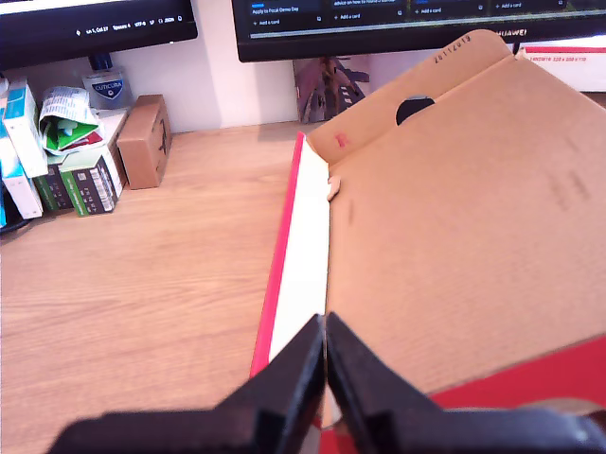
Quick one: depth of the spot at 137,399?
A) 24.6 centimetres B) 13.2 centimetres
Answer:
A)
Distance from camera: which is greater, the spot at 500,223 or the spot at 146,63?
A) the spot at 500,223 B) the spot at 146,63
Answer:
B)
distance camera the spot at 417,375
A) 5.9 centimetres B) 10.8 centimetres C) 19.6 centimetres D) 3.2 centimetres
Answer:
C)
